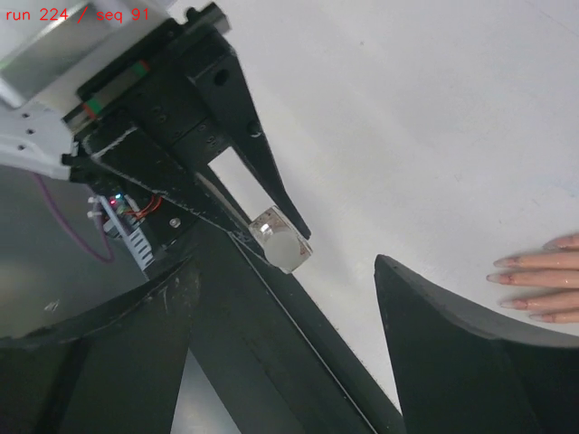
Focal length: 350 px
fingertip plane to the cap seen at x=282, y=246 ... 1.2in
